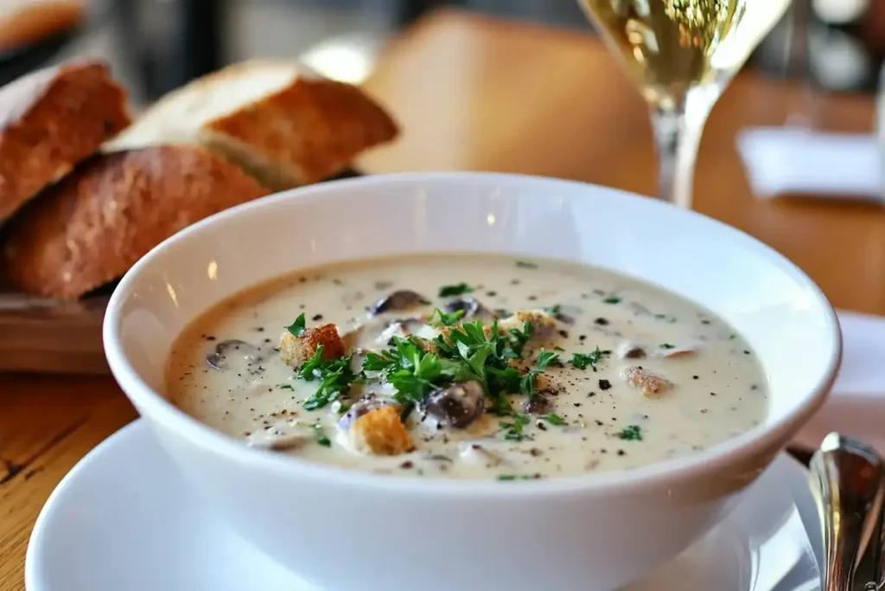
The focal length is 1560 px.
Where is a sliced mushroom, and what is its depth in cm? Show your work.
Pixel: (280, 439)
Edge pixels: (246, 440), (315, 437)
Size in the image = √((315 - 246)² + (440 - 437)²) = 69 px
Actual size ≈ 1.6 cm
Distance from the camera = focal length × actual size / size in the image = 1560 × 1.6 / 69 = 36.2 cm
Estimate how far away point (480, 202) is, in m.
0.473
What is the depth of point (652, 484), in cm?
31.9
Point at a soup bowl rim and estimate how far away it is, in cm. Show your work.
Pixel: (453, 486)
Edge pixels: (108, 359), (819, 401)
Size in the image = √((819 - 108)² + (401 - 359)²) = 712 px
Actual size ≈ 14.9 cm
Distance from the camera = focal length × actual size / size in the image = 1560 × 14.9 / 712 = 32.6 cm
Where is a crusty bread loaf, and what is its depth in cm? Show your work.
Pixel: (265, 121)
Edge pixels: (109, 143), (396, 126)
Size in the image = √((396 - 109)² + (143 - 126)²) = 288 px
Actual size ≈ 10.2 cm
Distance from the camera = focal length × actual size / size in the image = 1560 × 10.2 / 288 = 55.2 cm
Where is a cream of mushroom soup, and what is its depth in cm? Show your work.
Pixel: (467, 369)
Edge pixels: (171, 361), (764, 378)
Size in the image = √((764 - 171)² + (378 - 361)²) = 593 px
Actual size ≈ 15.0 cm
Distance from the camera = focal length × actual size / size in the image = 1560 × 15.0 / 593 = 39.5 cm
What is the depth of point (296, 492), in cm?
32.0
